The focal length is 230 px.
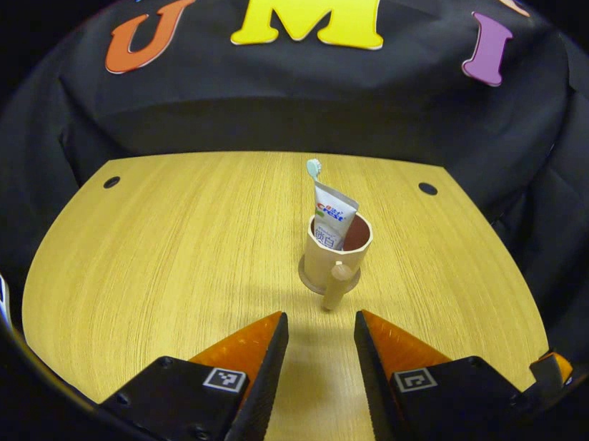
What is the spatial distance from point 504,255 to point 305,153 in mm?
579

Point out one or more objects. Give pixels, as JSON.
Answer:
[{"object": "round coaster", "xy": [306, 280]}, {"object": "toothpaste", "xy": [332, 219]}, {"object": "beige cup", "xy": [334, 257]}]

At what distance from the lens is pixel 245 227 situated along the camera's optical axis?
0.397 metres

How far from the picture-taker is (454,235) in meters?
0.392

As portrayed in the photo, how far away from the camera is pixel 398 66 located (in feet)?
1.155

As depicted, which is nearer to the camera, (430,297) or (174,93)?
(430,297)

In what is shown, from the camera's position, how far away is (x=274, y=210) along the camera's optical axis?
1.403ft

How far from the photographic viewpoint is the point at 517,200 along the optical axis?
1.292 feet

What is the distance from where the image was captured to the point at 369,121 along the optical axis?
1.585 ft

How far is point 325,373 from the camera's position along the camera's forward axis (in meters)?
0.220

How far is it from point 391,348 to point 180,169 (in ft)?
1.974

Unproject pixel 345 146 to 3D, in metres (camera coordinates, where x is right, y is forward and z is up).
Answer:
(0.126, 0.548, 0.217)

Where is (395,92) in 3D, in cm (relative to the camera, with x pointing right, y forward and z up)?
(21.6, 40.5, 33.6)

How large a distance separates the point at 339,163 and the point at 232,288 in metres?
0.422

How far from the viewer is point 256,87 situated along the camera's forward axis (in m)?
0.430

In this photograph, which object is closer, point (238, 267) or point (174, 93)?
point (238, 267)

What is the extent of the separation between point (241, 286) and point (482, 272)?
43.9 cm

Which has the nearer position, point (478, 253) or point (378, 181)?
point (478, 253)
